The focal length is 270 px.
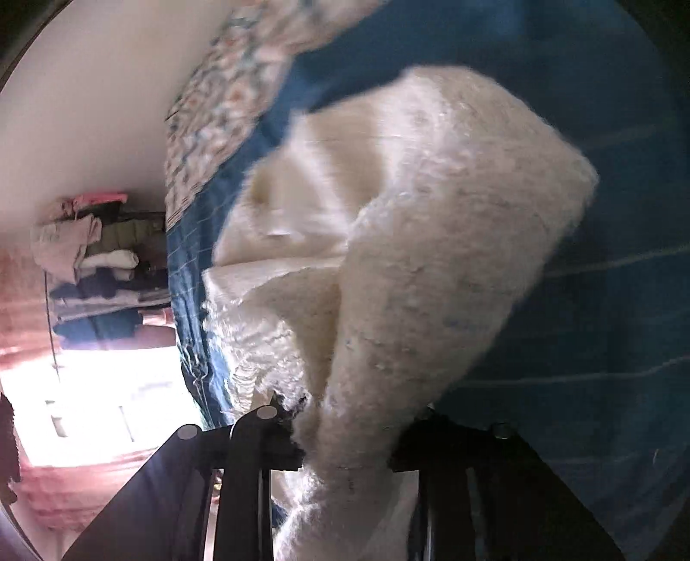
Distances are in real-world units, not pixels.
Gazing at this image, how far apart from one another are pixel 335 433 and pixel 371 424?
0.012m

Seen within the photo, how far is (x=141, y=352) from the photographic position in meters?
1.647

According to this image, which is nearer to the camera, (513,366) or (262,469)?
(262,469)

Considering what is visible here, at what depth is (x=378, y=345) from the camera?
0.072 meters

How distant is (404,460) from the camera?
6.5 centimetres

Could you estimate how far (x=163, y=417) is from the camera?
1705mm

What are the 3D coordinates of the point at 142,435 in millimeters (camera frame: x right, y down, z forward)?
(-1733, 1233, 1539)

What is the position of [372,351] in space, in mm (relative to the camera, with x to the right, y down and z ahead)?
(8, 16, 73)

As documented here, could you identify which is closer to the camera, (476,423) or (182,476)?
(182,476)

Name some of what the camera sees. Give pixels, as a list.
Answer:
- garment [431, 259]

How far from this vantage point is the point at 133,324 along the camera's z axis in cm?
153.0

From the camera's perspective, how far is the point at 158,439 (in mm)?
1623

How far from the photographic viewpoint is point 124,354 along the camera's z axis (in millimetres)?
1549

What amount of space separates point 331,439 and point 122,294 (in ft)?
6.609

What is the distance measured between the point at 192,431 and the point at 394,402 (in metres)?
0.065

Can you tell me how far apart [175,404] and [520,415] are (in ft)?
8.023

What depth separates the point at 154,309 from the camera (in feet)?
5.476
